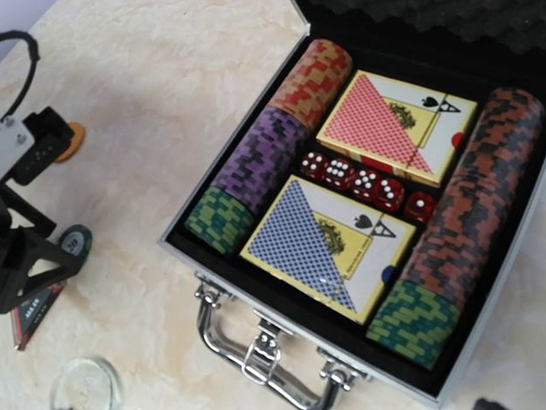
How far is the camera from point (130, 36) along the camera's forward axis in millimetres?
487

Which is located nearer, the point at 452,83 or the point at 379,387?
the point at 379,387

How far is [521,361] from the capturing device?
220 mm

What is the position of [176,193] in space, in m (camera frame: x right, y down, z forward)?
(-0.078, -0.009, 0.354)

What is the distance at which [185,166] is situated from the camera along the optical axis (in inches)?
14.32

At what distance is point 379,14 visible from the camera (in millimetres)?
298

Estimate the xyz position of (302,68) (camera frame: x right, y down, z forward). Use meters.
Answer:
(0.021, -0.097, 0.309)

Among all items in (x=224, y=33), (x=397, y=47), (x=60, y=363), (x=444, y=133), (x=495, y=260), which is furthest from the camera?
(x=224, y=33)

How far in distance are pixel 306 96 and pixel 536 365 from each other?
222 millimetres

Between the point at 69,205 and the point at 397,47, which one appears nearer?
the point at 397,47

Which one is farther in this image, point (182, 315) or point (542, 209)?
point (182, 315)

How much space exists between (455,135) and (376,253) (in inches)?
3.61

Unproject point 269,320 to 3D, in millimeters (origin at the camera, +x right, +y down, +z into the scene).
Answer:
(-2, 66, 248)

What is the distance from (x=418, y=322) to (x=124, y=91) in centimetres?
37.0

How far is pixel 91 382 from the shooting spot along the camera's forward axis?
0.978 feet

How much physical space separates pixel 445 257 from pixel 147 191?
0.810ft

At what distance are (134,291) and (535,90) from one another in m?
0.311

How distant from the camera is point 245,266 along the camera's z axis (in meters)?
0.278

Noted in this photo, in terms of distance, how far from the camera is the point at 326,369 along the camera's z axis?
8.97 inches

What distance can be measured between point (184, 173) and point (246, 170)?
3.68 inches

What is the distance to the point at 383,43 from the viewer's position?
300 mm

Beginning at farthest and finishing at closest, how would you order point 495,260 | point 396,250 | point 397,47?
1. point 397,47
2. point 396,250
3. point 495,260

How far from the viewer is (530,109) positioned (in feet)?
0.785
